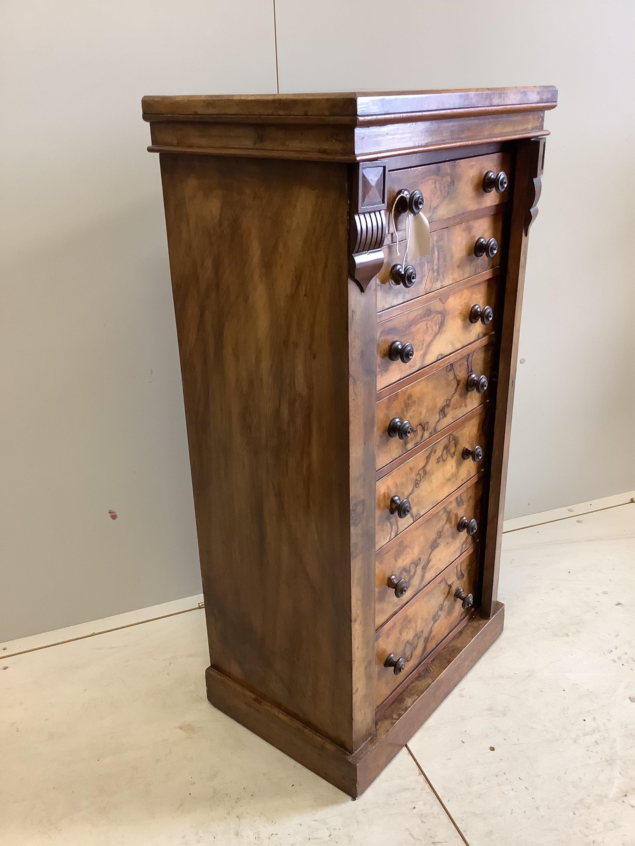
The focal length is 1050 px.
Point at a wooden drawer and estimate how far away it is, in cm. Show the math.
Position in the image: (424, 623)
Edge pixels: (375, 701), (477, 551)
Size in the image = √((477 - 375)² + (701 - 551)²) = 181 px
Real size ≈ 33.6 cm
Distance = focal length × real size / size in the image = 1050 × 33.6 / 181 = 194.9 cm
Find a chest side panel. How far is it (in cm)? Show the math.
Position in the image: (267, 421)
Edge pixels: (246, 159), (297, 717)
Size in the image = √((297 - 246)² + (717 - 159)²) = 560 px
Real size ≈ 88.5 cm
Distance = focal length × real size / size in the image = 1050 × 88.5 / 560 = 165.9 cm
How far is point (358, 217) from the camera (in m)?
1.430
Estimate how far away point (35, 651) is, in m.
2.161
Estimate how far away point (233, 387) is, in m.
1.688
